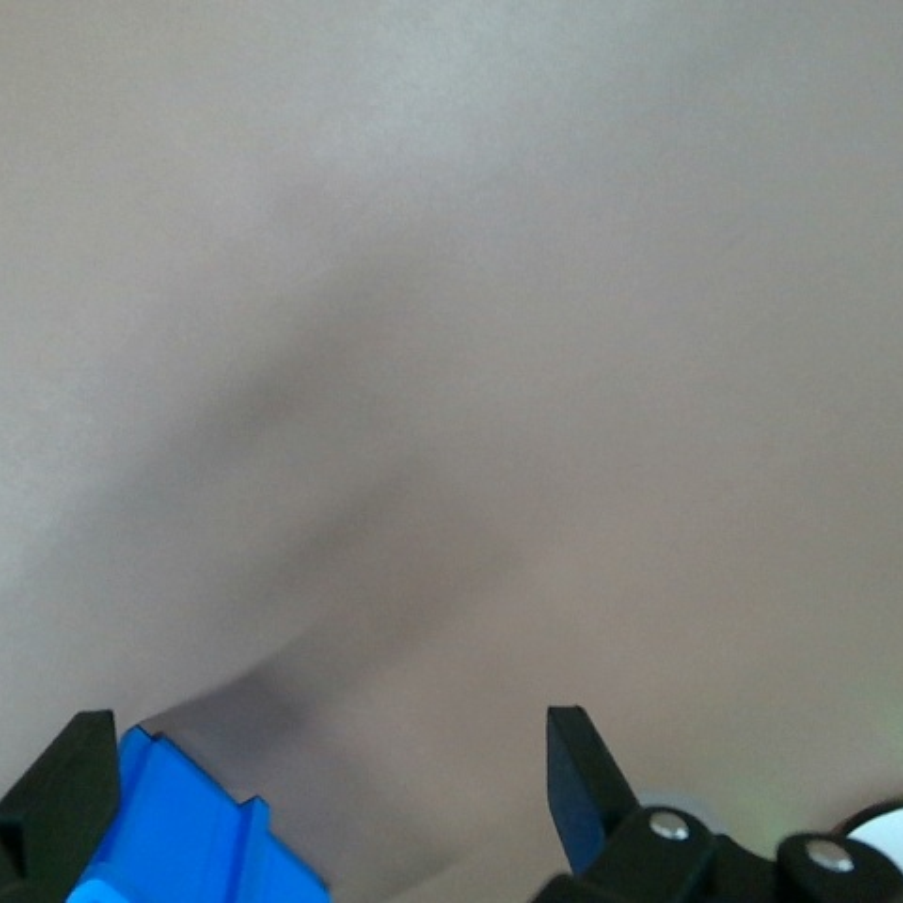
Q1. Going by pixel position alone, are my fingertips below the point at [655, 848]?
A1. No.

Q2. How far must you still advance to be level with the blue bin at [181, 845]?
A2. 0.333 meters.

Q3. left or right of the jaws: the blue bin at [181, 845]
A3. Left.

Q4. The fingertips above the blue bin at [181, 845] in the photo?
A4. Yes.

